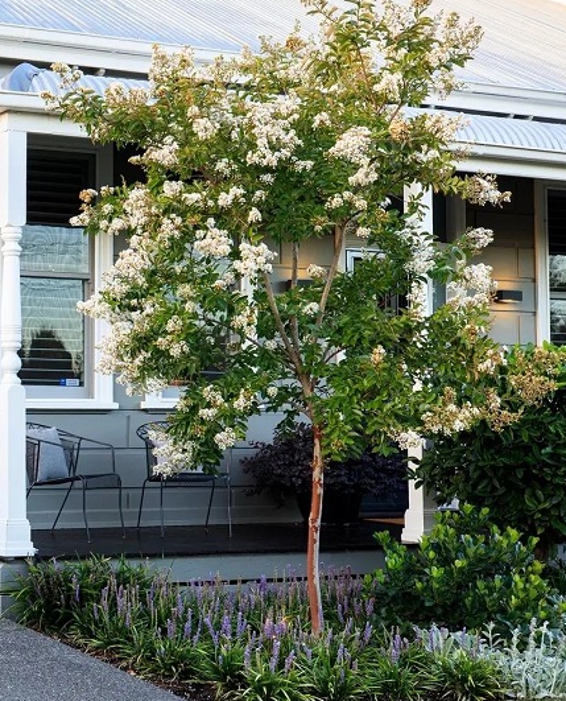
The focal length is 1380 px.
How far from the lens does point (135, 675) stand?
6.63 m

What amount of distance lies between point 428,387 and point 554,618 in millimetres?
1406

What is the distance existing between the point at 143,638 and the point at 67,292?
396 cm

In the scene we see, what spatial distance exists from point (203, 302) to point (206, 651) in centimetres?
165

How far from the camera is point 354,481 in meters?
10.1

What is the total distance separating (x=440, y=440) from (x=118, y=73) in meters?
3.83

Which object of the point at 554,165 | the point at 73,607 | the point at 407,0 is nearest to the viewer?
the point at 73,607

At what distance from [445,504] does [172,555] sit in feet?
5.58

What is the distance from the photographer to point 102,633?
7144 mm

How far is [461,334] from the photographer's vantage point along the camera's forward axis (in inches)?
263

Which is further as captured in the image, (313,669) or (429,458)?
(429,458)

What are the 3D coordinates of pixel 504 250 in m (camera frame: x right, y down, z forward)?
(1.86, -0.84, 11.59)

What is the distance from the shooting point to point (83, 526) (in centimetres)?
997

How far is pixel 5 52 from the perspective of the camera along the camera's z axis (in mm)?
9653

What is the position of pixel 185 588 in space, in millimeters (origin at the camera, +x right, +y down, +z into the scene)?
(-563, 1370, 7997)

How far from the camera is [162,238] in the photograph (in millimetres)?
6538

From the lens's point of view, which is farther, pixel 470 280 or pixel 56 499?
pixel 56 499

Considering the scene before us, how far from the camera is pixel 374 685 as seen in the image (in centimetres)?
628

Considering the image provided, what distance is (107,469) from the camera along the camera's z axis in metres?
10.1

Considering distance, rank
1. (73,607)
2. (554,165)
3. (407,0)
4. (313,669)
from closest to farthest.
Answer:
1. (313,669)
2. (73,607)
3. (554,165)
4. (407,0)

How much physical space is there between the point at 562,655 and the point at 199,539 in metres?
3.21

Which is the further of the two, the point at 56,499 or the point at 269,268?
the point at 56,499

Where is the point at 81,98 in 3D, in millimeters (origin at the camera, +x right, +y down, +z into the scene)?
(-988, -1234, 6766)
